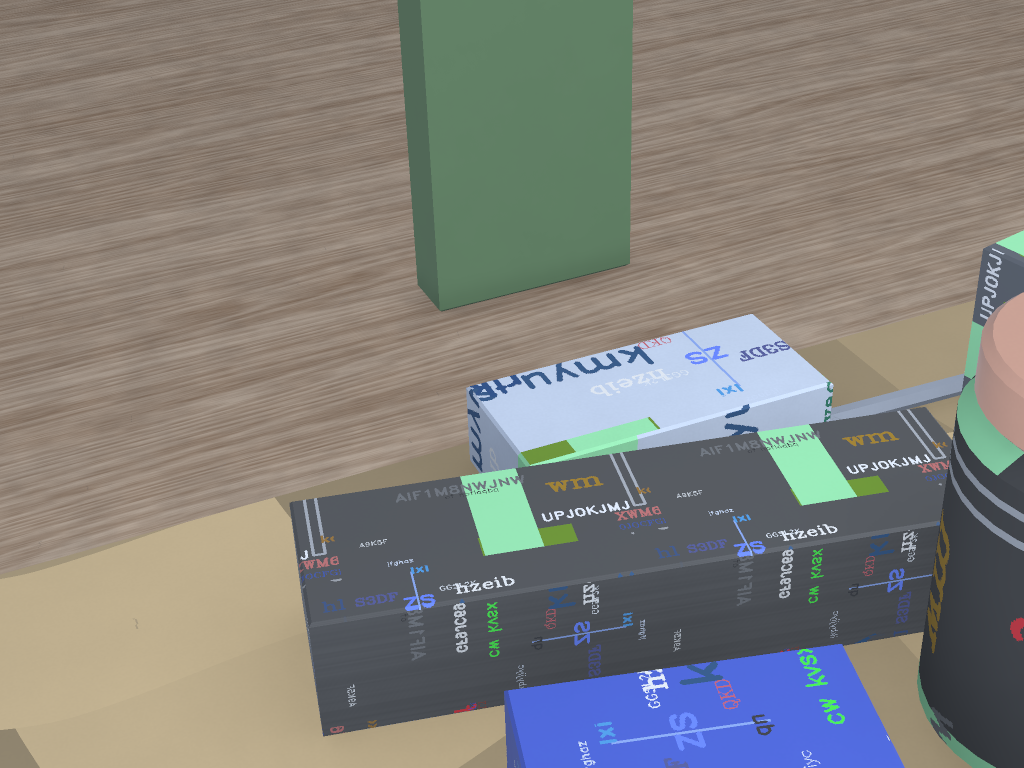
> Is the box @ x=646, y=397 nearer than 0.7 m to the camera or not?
yes
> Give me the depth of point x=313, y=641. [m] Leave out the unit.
0.352
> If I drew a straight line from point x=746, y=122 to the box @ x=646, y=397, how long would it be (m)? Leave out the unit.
1.959
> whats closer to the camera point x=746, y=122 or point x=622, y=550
point x=622, y=550
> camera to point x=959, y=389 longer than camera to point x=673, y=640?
yes
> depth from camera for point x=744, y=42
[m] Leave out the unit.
2.610
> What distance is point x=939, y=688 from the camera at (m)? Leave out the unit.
0.351
